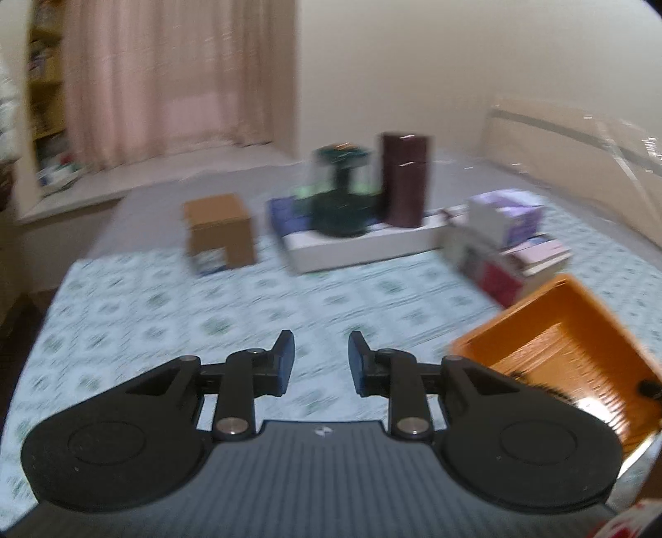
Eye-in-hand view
700 millimeters — is the tray located at (x=567, y=343) closer than that to the camera? Write 1 for yes and 0 for no.
1

Distance of the point at (x=556, y=332) from the lens?
344 millimeters

depth check: the point at (x=147, y=454) vs the point at (x=189, y=75), which is farther
The point at (x=189, y=75)

Is the point at (x=80, y=172) in excess of 700 millimeters from the lens? Write 1 for yes and 0 for no.
1

Tell me how far into the scene the point at (x=215, y=16) sits, measured from the camera.
1449 millimeters

